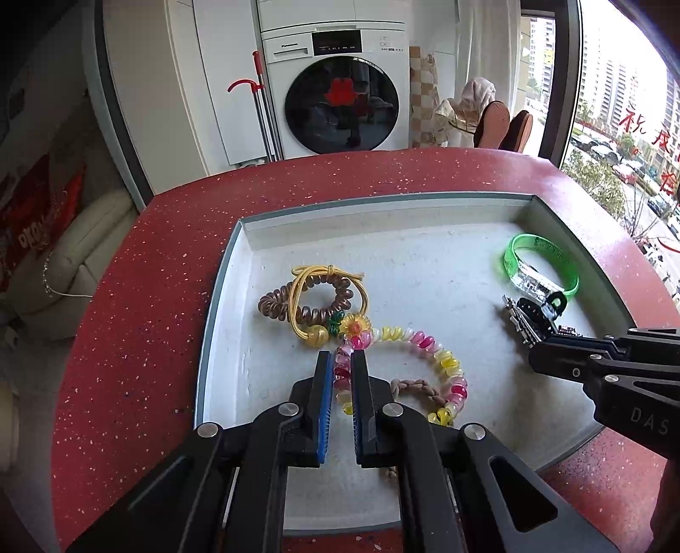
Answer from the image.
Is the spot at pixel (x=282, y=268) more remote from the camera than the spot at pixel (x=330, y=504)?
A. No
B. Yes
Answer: B. Yes
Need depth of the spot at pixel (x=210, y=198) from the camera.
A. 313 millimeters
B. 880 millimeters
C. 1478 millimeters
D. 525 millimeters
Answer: A. 313 millimeters
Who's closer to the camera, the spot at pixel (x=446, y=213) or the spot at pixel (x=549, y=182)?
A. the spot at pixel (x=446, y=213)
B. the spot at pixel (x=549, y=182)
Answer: A. the spot at pixel (x=446, y=213)
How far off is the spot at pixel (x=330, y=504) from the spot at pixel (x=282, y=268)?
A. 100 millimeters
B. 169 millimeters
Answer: B. 169 millimeters
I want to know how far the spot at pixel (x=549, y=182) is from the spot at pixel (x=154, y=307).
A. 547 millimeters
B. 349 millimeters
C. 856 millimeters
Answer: A. 547 millimeters
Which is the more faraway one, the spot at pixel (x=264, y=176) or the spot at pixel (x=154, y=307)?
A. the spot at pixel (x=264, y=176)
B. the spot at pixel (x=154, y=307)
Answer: A. the spot at pixel (x=264, y=176)
